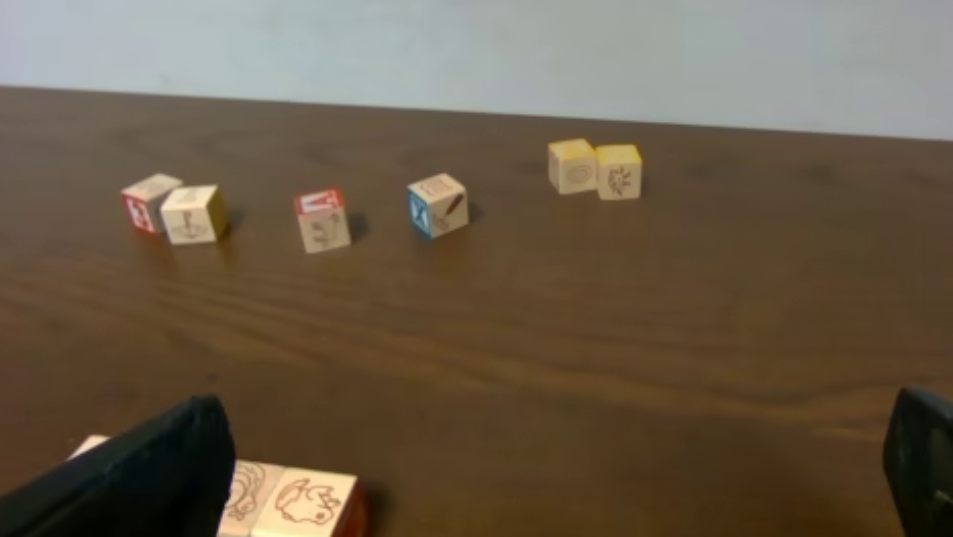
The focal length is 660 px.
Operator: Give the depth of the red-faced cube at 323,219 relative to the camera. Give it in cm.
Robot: 42.4 cm
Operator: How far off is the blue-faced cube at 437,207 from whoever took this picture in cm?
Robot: 43.2 cm
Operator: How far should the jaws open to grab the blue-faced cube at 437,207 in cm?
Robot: 3.8 cm
